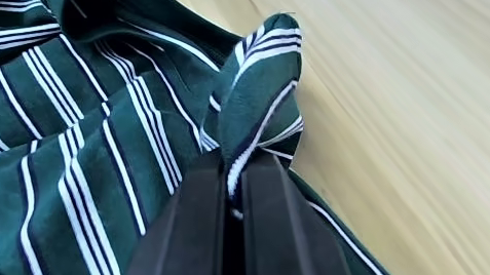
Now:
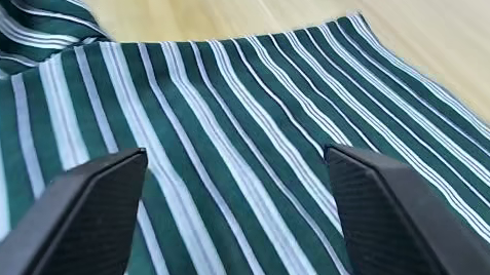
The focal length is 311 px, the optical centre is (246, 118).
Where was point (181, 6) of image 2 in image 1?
out of view
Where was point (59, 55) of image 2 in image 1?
moved
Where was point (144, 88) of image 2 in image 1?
moved
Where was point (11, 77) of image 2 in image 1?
moved
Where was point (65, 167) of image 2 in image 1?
hidden
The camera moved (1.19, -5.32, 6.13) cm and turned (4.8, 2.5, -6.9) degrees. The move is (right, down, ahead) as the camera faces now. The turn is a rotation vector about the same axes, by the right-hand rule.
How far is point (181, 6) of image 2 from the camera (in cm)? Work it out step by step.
Match in image 1: out of view, so can't triangulate
Depth by eye ≈ 23.9 cm
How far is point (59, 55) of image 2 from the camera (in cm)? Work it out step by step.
Match in image 1: it moved, so can't triangulate
Depth by eye ≈ 17.1 cm
